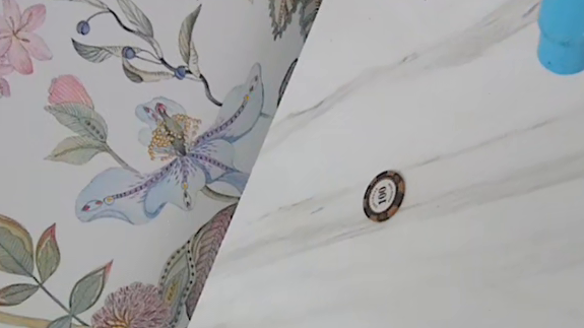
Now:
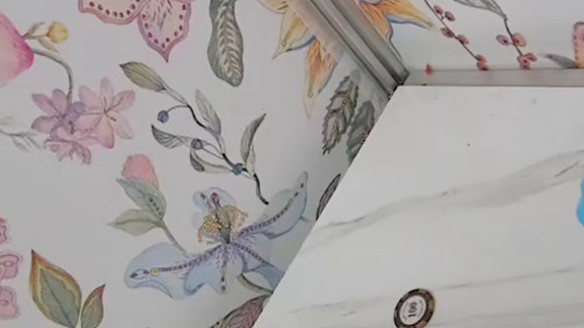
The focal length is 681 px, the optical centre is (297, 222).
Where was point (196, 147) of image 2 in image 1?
[128, 56]
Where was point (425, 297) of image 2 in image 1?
[393, 179]
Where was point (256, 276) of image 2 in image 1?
[222, 185]
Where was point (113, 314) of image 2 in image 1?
[71, 252]
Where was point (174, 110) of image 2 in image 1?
[94, 18]
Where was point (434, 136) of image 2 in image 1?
out of view
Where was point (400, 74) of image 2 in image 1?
out of view
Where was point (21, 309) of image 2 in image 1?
out of view
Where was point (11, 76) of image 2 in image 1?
out of view
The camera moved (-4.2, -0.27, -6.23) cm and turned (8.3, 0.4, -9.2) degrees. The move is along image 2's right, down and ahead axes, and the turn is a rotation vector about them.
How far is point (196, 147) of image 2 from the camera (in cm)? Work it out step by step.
Same point in image 1: (128, 56)
Lens distortion: small, but non-square pixels can throw off triangulation
Depth by eye: about 75.2 cm
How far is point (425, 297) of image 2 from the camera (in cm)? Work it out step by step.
Same point in image 1: (393, 179)
Lens distortion: small
Corrected for the turn = (393, 179) rotated by (-8.3, -0.4, 9.2) degrees = (386, 293)
Parallax in x = 386 - 425 = -39 px
Pixels from centre = 386 - 297 = 89 px
Depth = (focal length * move right - pixels from centre * move ahead) / parallax = (681 * (-4.2) - 89 * (-6.23)) / (-39) = (-2860.2 - (-554.47)) / (-39) = -2305.73 / (-39) = 59.1 cm
